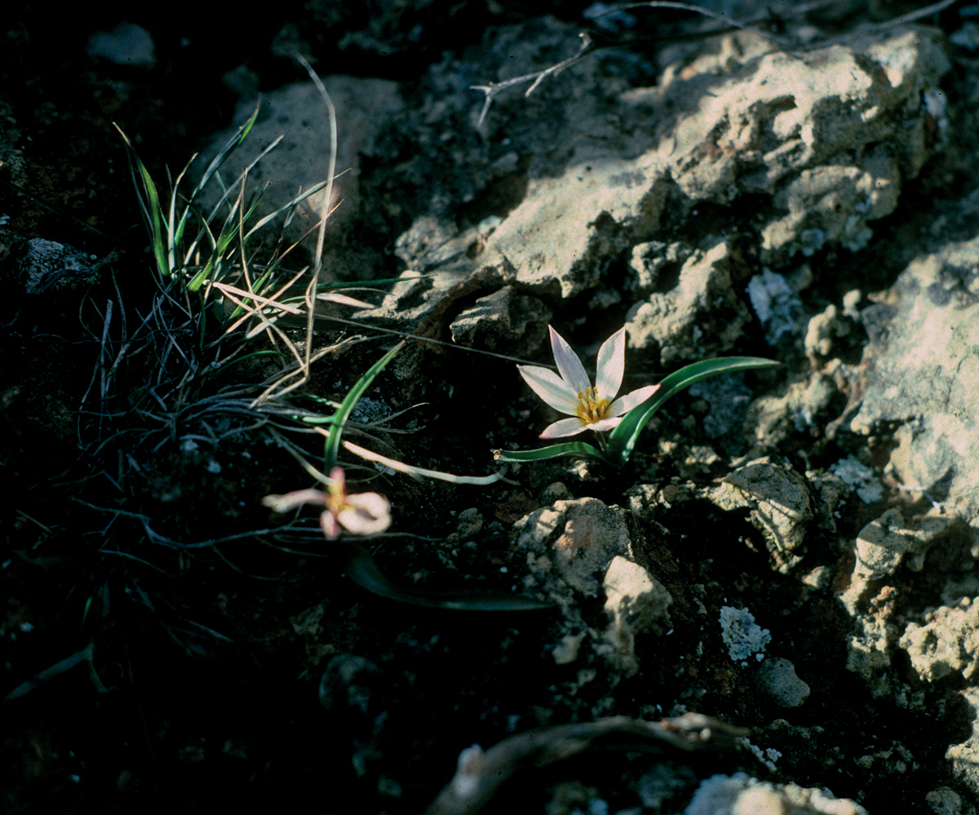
the wild tulip flower @ x=582, y=390, width
[a] 1 centimetre [b] 2 centimetres [c] 4 centimetres [d] 9 centimetres
c
What's the end-to-end length of the pale limestone rock @ x=631, y=611?
[a] 3 centimetres [b] 4 centimetres
a
At what distance from the camera does the pale limestone rock @ x=631, y=611 appear?
[a] 9 centimetres [b] 5 centimetres [c] 19 centimetres
c
For a 2 centimetres opening, is the pink-tinged petal @ x=611, y=365 narrow enough?
[a] No [b] Yes
b
